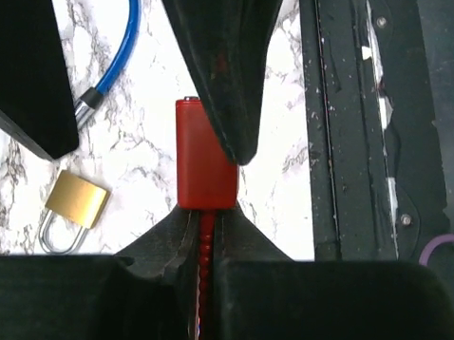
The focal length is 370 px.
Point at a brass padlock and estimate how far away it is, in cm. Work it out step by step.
Position in the image: (76, 199)
Edge pixels: (44, 206), (91, 228)
Size in the image = √((91 − 44)² + (228 − 206)²) = 52 px
Physical size ≈ 6.6 cm
Depth = focal length × physical size ÷ size in the image = 370 × 6.6 ÷ 52 = 47.0 cm
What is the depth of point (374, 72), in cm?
45.3
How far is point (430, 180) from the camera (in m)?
0.43
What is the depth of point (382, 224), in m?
0.42
